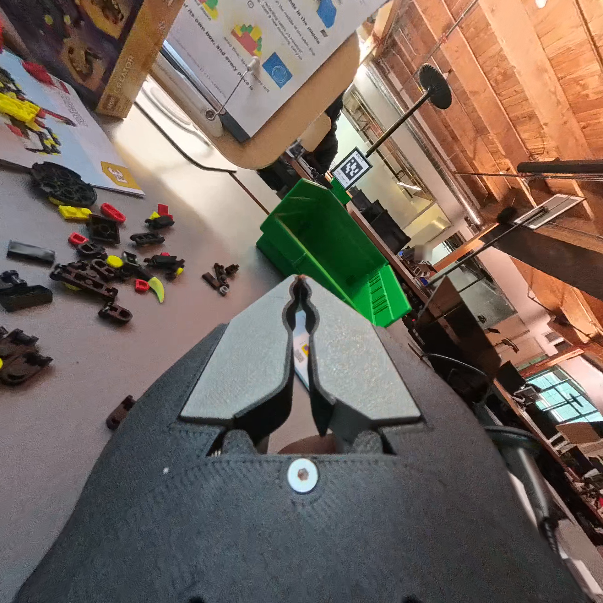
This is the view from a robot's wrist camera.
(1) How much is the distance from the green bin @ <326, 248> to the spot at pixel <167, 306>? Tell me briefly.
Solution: My estimate is 17.7 inches.
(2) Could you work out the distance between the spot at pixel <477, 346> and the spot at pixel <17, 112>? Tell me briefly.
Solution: Around 36.9 inches, point to point.
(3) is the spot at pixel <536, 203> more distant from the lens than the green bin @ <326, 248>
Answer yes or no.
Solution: yes
